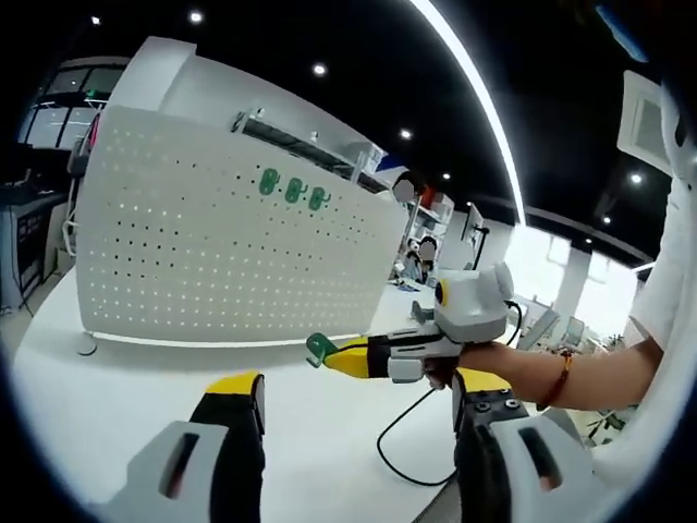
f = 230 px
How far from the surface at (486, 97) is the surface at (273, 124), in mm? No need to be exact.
Close to 2028 mm.
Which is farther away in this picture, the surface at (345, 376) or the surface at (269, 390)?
Probably the surface at (345, 376).
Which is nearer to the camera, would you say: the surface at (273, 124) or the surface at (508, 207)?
The surface at (273, 124) is closer.
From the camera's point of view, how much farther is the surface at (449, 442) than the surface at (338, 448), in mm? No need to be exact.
Just about 42 mm.
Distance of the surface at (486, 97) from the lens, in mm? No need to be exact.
Maybe 1384 mm.
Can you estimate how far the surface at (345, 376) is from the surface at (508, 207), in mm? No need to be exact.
roughly 5880 mm
